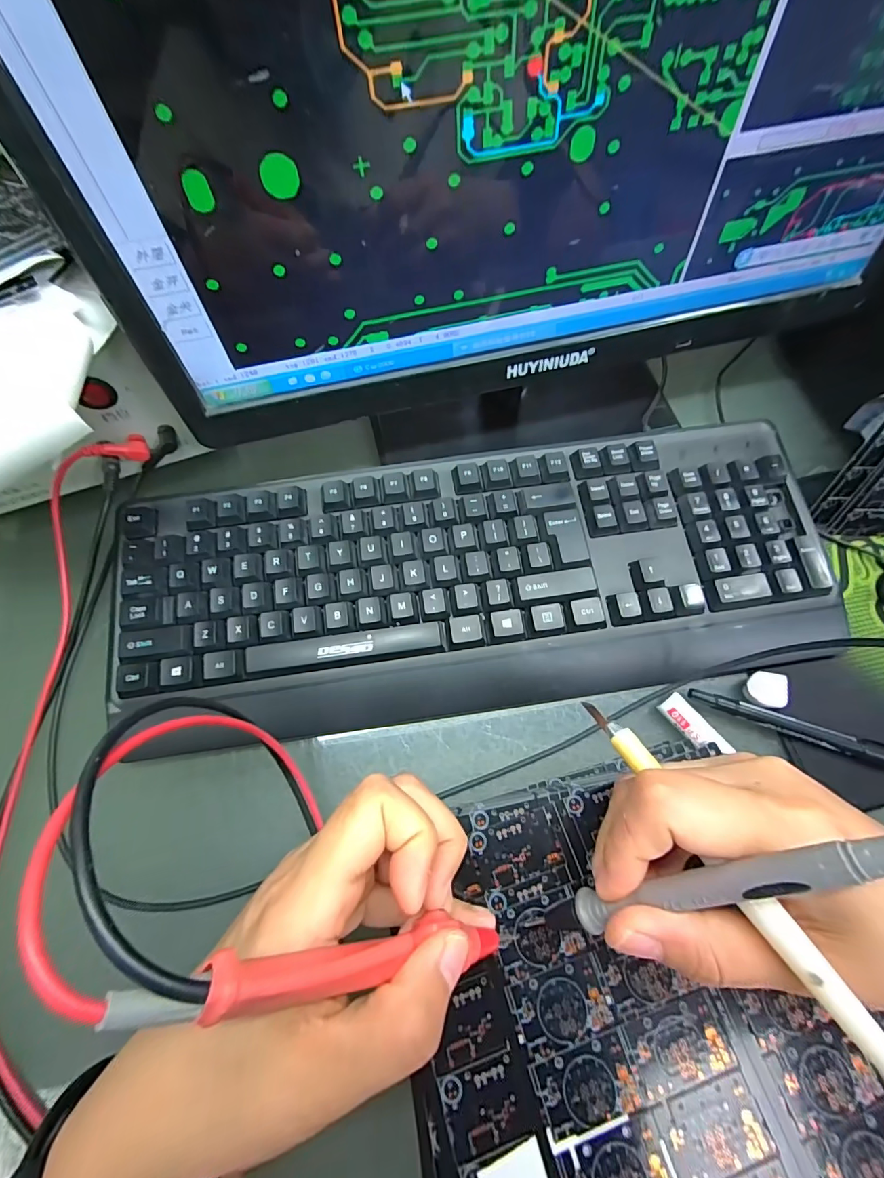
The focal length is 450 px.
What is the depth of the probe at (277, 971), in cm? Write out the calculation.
Edges: (100, 1020), (497, 932)
True size ≈ 11.9 cm
Size in the image = √((497 − 100)² + (1020 − 932)²) = 407 px
Distance from the camera = focal length × true size / size in the image = 450 × 11.9 / 407 = 13.2 cm
